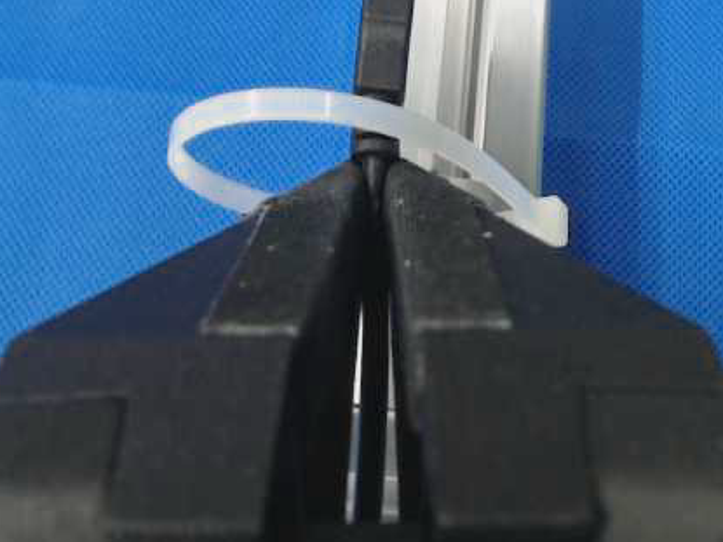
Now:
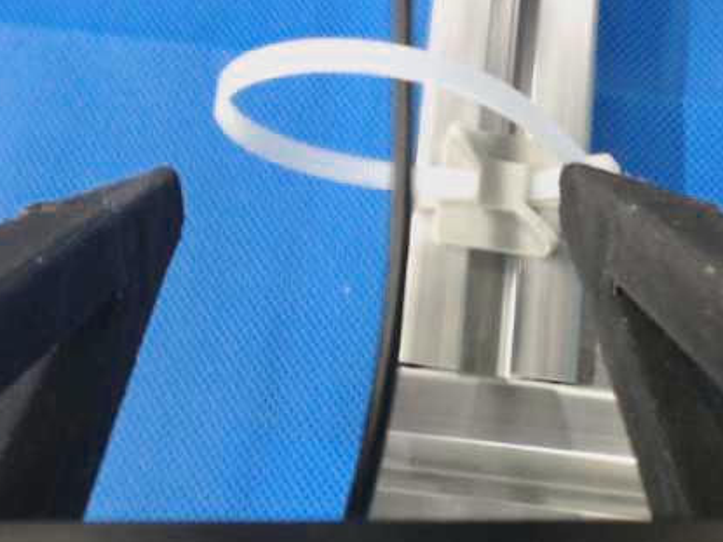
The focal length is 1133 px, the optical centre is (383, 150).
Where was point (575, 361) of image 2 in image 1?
hidden
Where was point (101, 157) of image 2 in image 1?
[67, 206]
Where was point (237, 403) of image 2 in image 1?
hidden
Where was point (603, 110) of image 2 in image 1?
[558, 152]
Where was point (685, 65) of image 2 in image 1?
[637, 107]
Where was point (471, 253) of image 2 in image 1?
hidden
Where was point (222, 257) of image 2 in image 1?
hidden
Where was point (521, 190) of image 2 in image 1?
hidden
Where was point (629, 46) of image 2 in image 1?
[582, 89]
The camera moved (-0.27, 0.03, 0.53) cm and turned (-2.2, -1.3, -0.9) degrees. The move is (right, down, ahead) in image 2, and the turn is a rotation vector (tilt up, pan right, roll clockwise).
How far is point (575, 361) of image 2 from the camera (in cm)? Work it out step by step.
Same point in image 1: hidden, so can't triangulate
Depth: about 18.4 cm
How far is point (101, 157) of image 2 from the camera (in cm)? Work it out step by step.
Same point in image 1: (67, 206)
Lens distortion: small
Without the rotation = (67, 206) rotated by (2.2, 1.3, 0.9) degrees = (94, 158)
Shift in x = 94 - 101 = -7 px, too small to triangulate
Depth: about 22.8 cm
